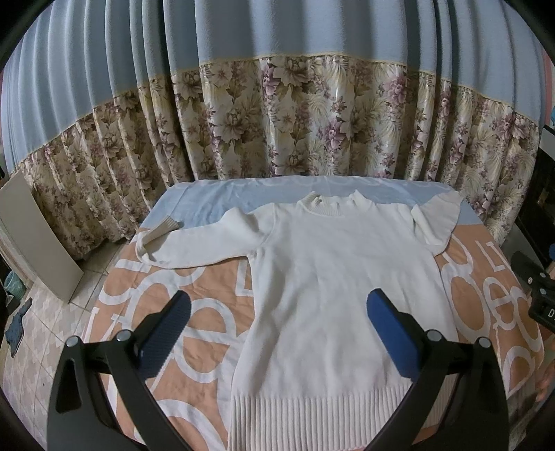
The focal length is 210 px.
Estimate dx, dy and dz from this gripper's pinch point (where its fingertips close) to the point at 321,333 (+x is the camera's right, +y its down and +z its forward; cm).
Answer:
(6.5, 12.3, 15.7)

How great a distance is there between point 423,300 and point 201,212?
1.802 feet

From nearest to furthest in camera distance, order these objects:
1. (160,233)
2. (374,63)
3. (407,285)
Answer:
1. (407,285)
2. (160,233)
3. (374,63)

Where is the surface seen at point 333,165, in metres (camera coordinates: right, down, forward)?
(0.208, -0.232, 0.751)

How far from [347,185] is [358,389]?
531 mm

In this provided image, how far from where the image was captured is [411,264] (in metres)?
0.36

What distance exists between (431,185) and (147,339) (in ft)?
2.68

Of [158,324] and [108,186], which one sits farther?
[108,186]

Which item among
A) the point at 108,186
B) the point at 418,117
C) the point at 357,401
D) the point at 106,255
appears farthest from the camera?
the point at 106,255

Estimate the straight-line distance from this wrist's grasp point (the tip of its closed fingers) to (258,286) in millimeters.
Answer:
232

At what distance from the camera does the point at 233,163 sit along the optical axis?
80.4 cm

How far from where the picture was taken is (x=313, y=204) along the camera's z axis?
1.741ft

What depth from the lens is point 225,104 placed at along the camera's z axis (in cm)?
64.9

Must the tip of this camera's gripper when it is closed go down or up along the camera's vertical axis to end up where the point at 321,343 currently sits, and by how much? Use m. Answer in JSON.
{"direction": "down", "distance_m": 0.134}

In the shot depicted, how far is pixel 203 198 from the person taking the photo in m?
0.59

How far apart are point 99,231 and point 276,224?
152.3cm

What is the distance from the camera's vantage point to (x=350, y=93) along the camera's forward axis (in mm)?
583

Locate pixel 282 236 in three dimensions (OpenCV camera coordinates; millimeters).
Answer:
(11, 17, 450)

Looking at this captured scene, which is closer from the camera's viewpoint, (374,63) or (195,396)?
(195,396)

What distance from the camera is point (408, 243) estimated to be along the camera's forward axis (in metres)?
0.40

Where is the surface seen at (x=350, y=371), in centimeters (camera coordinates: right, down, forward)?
(10.1, 19.9, 23.5)

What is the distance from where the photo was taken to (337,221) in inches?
18.83

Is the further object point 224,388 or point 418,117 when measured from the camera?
point 418,117

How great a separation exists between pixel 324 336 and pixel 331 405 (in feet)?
0.35

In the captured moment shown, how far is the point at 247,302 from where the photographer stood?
342mm

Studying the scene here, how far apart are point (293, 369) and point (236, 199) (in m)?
0.45

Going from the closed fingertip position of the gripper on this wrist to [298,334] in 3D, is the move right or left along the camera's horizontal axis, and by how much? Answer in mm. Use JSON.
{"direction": "right", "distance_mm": 32}
